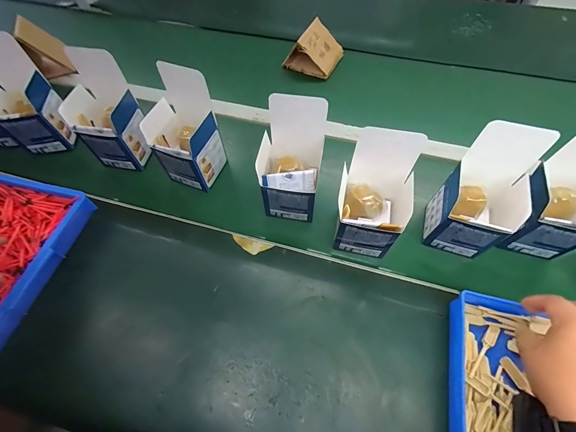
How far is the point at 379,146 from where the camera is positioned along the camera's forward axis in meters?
0.359

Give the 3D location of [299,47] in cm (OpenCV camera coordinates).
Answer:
(2.6, -37.4, 63.5)

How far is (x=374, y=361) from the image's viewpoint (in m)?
0.374

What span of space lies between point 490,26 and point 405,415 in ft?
3.038

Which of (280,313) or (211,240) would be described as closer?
(280,313)

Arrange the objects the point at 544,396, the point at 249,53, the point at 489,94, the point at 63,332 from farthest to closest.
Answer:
1. the point at 249,53
2. the point at 489,94
3. the point at 63,332
4. the point at 544,396

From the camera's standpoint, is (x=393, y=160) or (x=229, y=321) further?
(x=229, y=321)

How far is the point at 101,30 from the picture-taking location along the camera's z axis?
2.057ft

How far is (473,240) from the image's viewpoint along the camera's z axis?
1.334 ft

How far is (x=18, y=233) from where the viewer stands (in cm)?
43.7

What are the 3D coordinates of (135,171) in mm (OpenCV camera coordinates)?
(-290, -85, 543)

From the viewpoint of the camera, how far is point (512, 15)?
76.1 centimetres

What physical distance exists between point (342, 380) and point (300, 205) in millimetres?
245

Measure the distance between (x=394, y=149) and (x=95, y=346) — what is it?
0.492 meters

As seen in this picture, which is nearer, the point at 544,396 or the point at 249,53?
the point at 544,396

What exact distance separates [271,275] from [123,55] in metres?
0.719

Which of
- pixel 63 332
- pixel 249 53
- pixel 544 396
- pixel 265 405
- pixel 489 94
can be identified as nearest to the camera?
pixel 544 396

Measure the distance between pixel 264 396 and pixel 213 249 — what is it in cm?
22.6

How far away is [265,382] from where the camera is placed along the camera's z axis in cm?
37.2

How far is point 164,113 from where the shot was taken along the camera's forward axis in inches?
18.02

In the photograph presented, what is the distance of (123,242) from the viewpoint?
0.472m

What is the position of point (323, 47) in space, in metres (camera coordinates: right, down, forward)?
(0.081, -0.386, 0.653)

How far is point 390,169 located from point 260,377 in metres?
0.329
